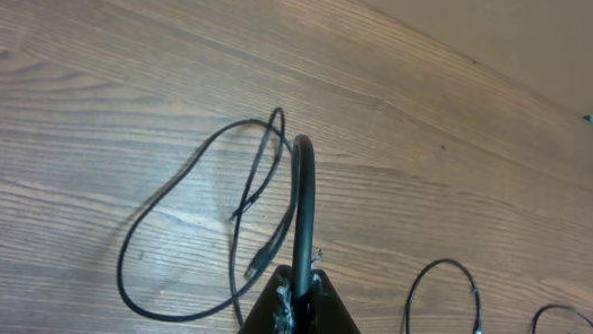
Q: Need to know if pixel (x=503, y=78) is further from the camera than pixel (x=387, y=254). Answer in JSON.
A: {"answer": true}
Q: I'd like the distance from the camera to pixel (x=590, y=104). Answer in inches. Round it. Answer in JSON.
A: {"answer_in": 30}
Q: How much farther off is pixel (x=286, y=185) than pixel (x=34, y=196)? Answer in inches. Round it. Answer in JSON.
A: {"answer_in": 5}
